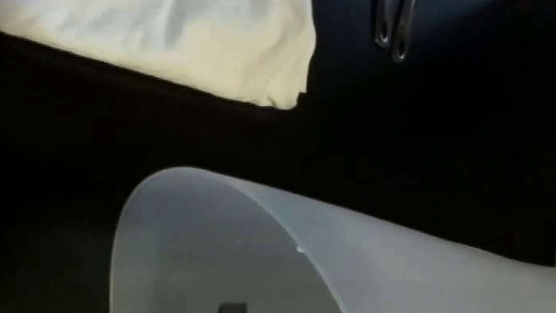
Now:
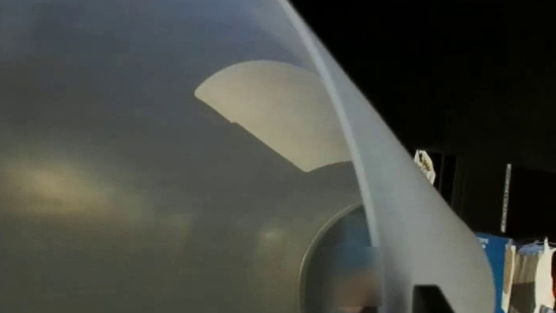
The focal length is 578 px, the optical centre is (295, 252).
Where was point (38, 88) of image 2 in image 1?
[207, 267]
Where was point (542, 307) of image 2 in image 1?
out of view
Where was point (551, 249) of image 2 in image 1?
out of view
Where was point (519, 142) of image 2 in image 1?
out of view
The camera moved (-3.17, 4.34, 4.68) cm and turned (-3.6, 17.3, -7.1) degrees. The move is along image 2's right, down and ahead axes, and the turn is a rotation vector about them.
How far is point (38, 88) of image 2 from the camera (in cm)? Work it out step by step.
In image 1: (207, 267)
Lens distortion: small
With the camera's turn undone = (207, 267) rotated by (3.6, -17.3, 7.1) degrees = (15, 206)
Disparity in y = 206 - 88 = 118 px
Pixels from centre = 206 - 252 = -46 px
Depth = (focal length · move down - pixels from centre · move ahead) / disparity = (578 · 4.34 - (-46) · 4.68) / 118 = (2508.52 - (-215.28)) / 118 = 2723.8 / 118 = 23.1 cm
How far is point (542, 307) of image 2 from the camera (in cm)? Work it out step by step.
In image 1: out of view, so can't triangulate
Depth ≈ 99.0 cm
